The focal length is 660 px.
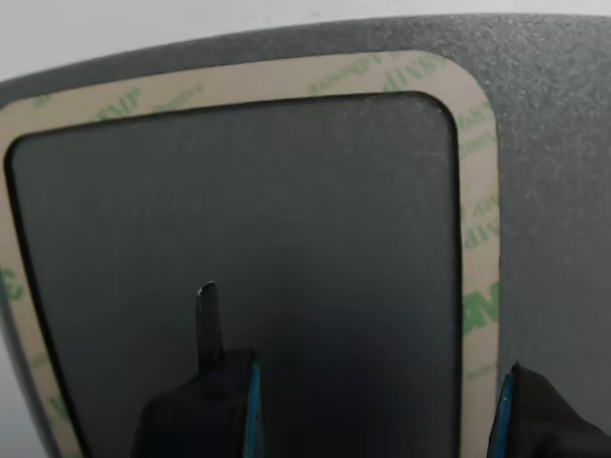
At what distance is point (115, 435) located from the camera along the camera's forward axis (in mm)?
222

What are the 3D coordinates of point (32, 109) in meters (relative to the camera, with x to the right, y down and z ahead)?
(-0.087, -0.041, 0.180)

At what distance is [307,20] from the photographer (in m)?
0.164

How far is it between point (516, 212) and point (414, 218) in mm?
29

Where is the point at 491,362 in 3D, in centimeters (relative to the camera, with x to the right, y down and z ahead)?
(5.3, 3.6, 19.0)

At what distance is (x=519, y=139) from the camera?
0.553 ft

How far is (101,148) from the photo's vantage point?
0.183m

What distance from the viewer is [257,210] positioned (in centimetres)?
18.4

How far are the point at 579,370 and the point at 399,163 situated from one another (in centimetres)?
8.8

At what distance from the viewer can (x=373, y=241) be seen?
0.602ft

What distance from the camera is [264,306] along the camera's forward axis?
0.194 m

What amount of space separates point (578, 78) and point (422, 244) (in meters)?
0.065

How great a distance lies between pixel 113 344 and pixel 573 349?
0.148 metres

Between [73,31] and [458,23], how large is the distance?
0.109 meters

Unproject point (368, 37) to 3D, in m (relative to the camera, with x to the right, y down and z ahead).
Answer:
(0.013, -0.054, 0.164)

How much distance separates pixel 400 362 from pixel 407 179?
2.21 inches

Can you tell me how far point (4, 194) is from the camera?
19.2cm

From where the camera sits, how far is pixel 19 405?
0.735 feet
